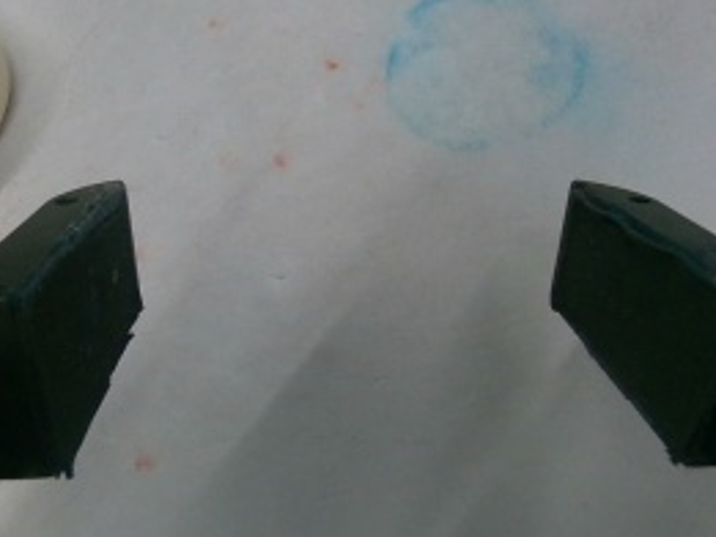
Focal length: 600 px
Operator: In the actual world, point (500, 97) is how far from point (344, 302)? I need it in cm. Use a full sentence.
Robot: The 3D distance between point (500, 97) and point (344, 302) comes to 5.9 centimeters.
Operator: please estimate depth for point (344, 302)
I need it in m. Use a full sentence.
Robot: Looking through the camera, point (344, 302) is about 0.128 meters away.
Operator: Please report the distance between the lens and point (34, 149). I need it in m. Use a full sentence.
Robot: Point (34, 149) has a depth from the camera of 0.164 meters.
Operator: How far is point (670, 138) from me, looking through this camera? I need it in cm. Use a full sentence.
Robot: The z-distance from the camera to point (670, 138) is 12.6 centimeters.
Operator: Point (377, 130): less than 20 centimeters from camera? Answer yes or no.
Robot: Yes
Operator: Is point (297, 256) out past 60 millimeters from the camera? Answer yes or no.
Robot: Yes
